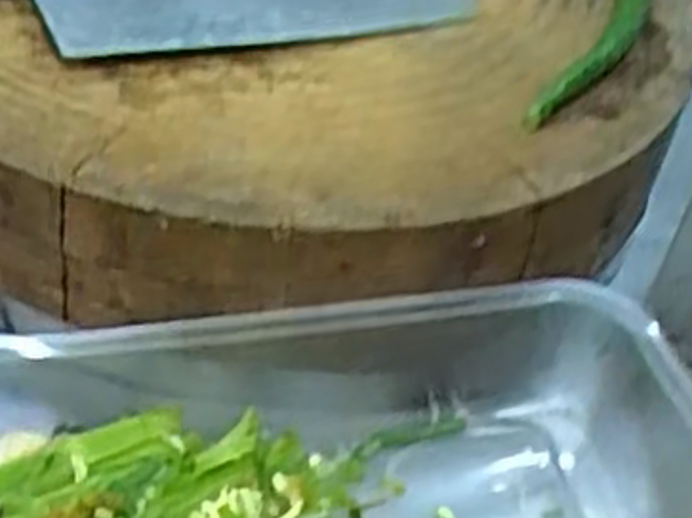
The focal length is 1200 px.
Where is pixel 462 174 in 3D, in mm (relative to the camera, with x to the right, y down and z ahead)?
(49, -36, 515)

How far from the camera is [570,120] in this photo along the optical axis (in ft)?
1.80

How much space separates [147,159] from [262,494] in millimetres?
143

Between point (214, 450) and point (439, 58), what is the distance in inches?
8.55

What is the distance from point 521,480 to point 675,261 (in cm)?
13.5

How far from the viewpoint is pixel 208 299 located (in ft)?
1.66

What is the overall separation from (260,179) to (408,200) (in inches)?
2.43

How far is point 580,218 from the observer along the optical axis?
53.2cm

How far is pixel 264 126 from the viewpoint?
0.53 meters

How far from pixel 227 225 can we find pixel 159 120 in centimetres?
7.2

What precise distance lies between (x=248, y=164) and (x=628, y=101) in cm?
18.8

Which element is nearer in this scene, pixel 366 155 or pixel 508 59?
pixel 366 155

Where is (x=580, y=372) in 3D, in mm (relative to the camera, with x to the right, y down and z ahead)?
(103, 50, 537)

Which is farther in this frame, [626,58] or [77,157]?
[626,58]

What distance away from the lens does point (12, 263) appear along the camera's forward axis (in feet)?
1.70

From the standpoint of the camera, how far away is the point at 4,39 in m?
0.54

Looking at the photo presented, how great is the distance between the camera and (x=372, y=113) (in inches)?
21.19

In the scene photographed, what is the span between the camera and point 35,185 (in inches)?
18.89

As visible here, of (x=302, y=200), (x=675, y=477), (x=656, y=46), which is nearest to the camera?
(x=302, y=200)

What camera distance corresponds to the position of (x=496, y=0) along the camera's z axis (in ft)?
2.05

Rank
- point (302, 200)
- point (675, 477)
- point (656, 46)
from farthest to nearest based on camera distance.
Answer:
1. point (656, 46)
2. point (675, 477)
3. point (302, 200)

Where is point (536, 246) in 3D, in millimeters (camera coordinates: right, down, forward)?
(81, -5, 519)
